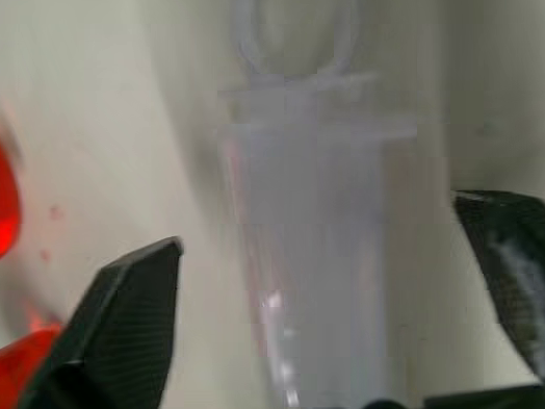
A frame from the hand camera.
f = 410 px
**What is the distance between the camera and the surface at (511,176)?
[A] 9.4 cm [B] 4.4 cm [C] 19.8 cm [D] 42.0 cm**
[A] 9.4 cm

**Is distance camera to the surface at (286,53) smaller than 20 cm?
[A] No [B] Yes**
[B] Yes

**The surface at (458,5) vs the surface at (153,40), which is nearer the lens?
[A] the surface at (153,40) [B] the surface at (458,5)**
[B] the surface at (458,5)

**Could you check which is nearer to the camera, the surface at (507,236) or the surface at (124,103)?
[A] the surface at (124,103) [B] the surface at (507,236)**
[B] the surface at (507,236)

**How far into the scene is the surface at (498,4), counting from the camera?
[A] 4.1 cm [B] 18.1 cm [C] 8.6 cm**
[C] 8.6 cm

